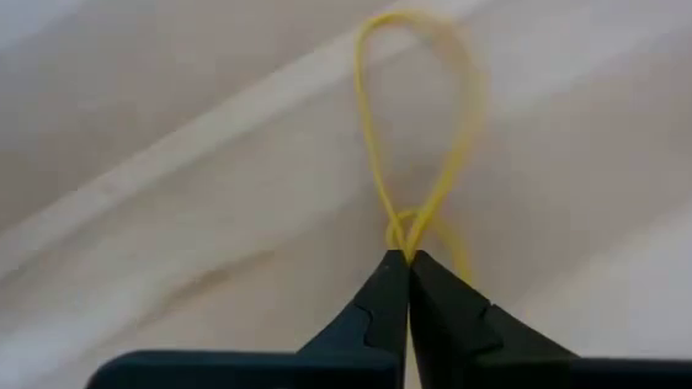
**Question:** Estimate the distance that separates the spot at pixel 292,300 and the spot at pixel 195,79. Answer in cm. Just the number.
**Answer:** 7.3

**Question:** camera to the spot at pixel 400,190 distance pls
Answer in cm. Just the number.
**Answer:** 11.7

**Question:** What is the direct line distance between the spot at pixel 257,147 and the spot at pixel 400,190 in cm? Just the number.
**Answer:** 4.4

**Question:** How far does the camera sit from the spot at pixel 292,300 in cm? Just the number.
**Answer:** 12.0

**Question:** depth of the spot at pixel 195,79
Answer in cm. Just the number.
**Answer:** 12.1

